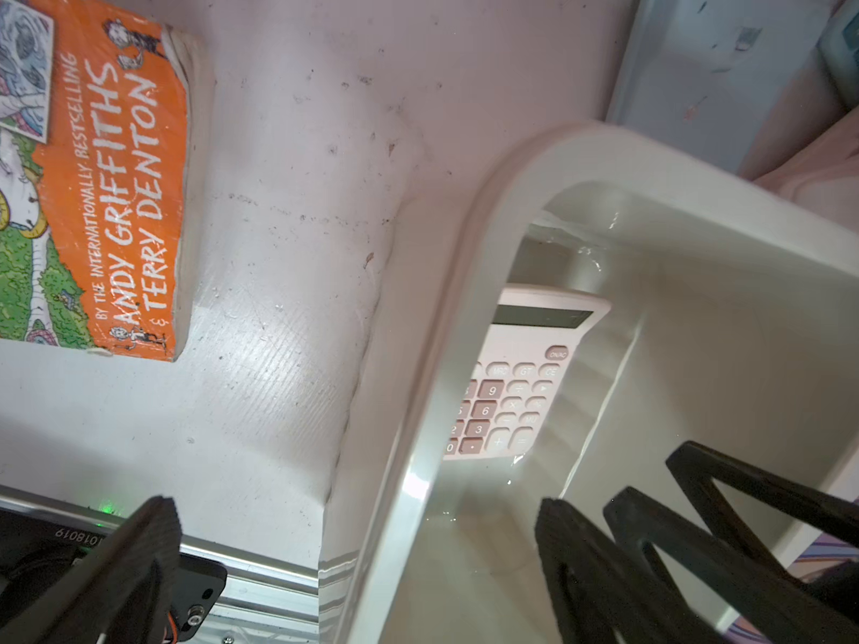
Q1. Should the hand be moved left or right to match up with the calculator at pixel 544,318? Tell me briefly.
A1. I'm going with right.

Q2. How far forward must the end effector still travel before its fingertips draw even with the calculator at pixel 544,318, in millimeters? Tell me briefly.
A2. The calculator at pixel 544,318: 147 mm.

